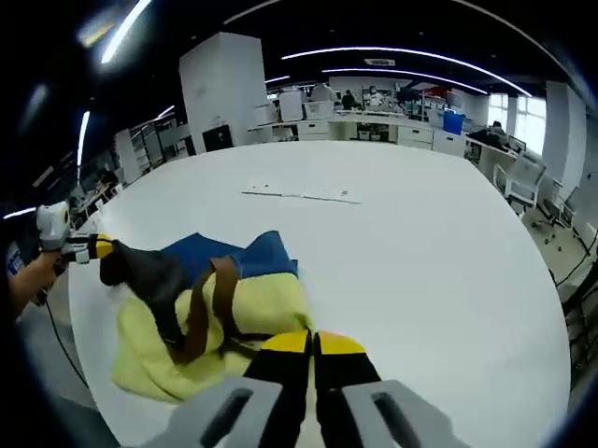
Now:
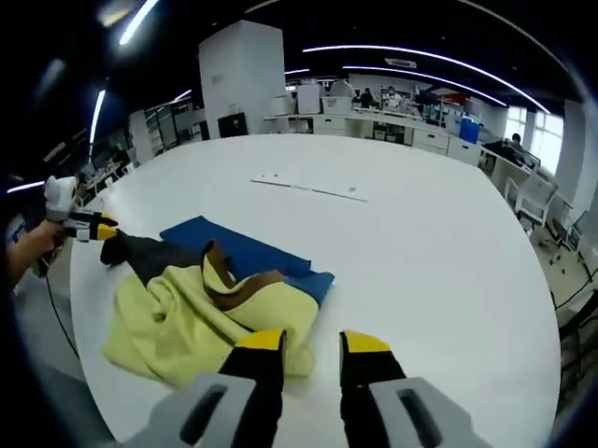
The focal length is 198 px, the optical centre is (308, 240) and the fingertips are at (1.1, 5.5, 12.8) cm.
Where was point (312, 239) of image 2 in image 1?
[309, 245]
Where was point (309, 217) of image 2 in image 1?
[303, 224]
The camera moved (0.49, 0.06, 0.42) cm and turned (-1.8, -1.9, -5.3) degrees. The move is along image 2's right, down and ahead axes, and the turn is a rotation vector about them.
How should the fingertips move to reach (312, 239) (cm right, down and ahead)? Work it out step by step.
Same point in image 1: (309, 245)
Lens distortion: small
Corrected for the turn = (309, 245) rotated by (1.8, 1.9, 5.3) degrees = (315, 239)
Parallax in x = 315 - 312 = 3 px, too small to triangulate
Depth: about 29.2 cm
Right of the camera = (x - centre x) * depth / focal length = (312 - 308) * 29.2 / 198 = 0.6 cm
Down from the camera = (y - centre y) * depth / focal length = (239 - 240) * 29.2 / 198 = -0.1 cm
From the fingertips = (right, down, depth) - fingertips = (0.6, -0.1, 29.2) - (1.1, 5.5, 12.8) = (-0.5, -5.6, 16.4) cm
Between the fingers? no
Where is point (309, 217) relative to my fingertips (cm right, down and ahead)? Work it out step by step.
Same point in image 1: (303, 224)
Lens distortion: small
Corrected for the turn = (303, 224) rotated by (1.8, 1.9, 5.3) degrees = (311, 218)
Parallax in x = 311 - 309 = 2 px, too small to triangulate
Depth: about 33.8 cm
Right of the camera = (x - centre x) * depth / focal length = (309 - 308) * 33.8 / 198 = 0.2 cm
Down from the camera = (y - centre y) * depth / focal length = (217 - 240) * 33.8 / 198 = -3.9 cm
From the fingertips = (right, down, depth) - fingertips = (0.2, -3.9, 33.8) - (1.1, 5.5, 12.8) = (-0.9, -9.4, 21.0) cm
Between the fingers? no
